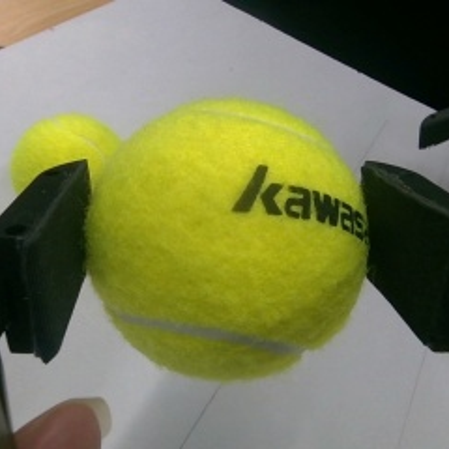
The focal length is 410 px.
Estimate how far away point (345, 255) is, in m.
0.070
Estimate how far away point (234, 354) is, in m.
0.071
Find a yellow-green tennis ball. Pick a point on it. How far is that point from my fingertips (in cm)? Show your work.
Where the fingertips would meet: at (215, 206), depth ≈ 10.8 cm
Yellow-green tennis ball: at (227, 234), depth ≈ 6.3 cm
Forward = object depth − fingertip depth = 6.3 − 10.8 = -4.5 cm
Right of the fingertips ≈ 0.0 cm
Down from the fingertips ≈ 0.6 cm
Distance = √(forward² + right² + down²) = √((-4.5)² + 0.0² + 0.6²) = 4.5 cm
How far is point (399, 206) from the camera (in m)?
0.084
